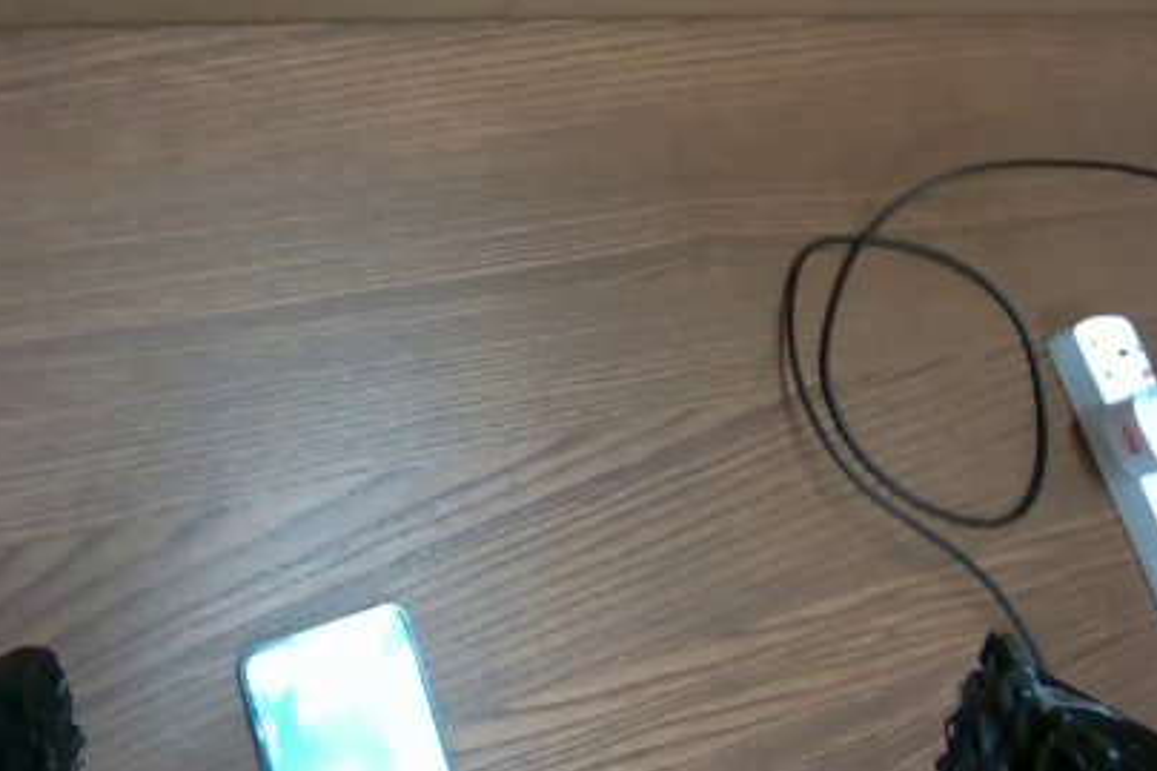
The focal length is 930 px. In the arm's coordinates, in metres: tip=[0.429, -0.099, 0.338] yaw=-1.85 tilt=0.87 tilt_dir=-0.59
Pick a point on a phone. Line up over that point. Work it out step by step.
Phone: at (333, 683)
Spot straight below the gripper: (251, 711)
Error right in the picture ≈ 0.034 m
Error up in the picture ≈ 0.013 m
Picture right, in the arm's axes = (cos(yaw), sin(yaw)) = (cos(-1.85), sin(-1.85)) = (-0.276, -0.961)
Picture up, in the arm's axes = (-sin(yaw), cos(yaw)) = (0.961, -0.276)
Move = error right × picture right + error up × picture up = 0.034 × (-0.276, -0.961) + 0.013 × (0.961, -0.276) = (0.003, -0.036) m
Target = tip + move = (0.429, -0.099) + (0.003, -0.036) = (0.432, -0.135) m
Length of the move = √(0.003² + (-0.036)²) = 0.036 m
Lined up before the move (within 0.02 m)? 0.036 ≥ 0.02, so no
